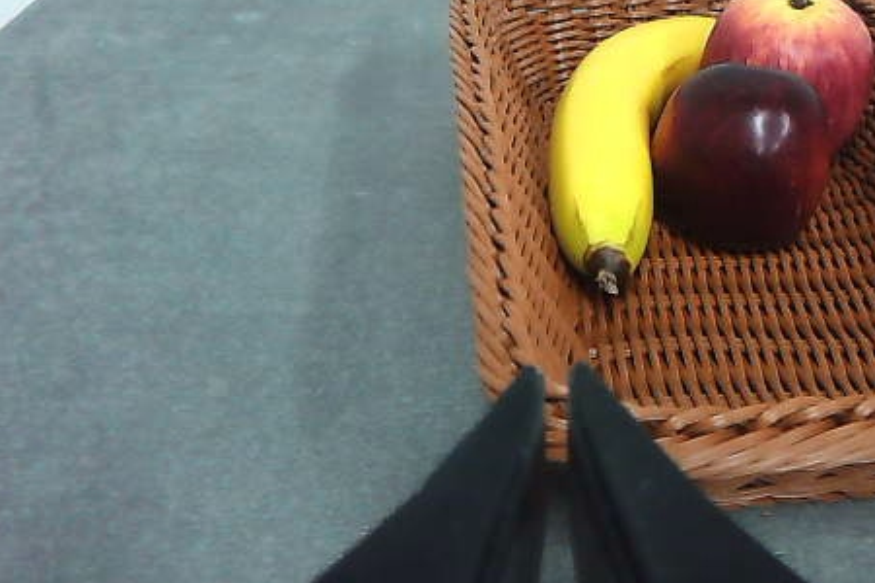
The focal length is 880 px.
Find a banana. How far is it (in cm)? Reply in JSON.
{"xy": [601, 189], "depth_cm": 29.8}
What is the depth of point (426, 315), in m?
0.312
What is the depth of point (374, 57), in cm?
49.2
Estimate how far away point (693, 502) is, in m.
0.085
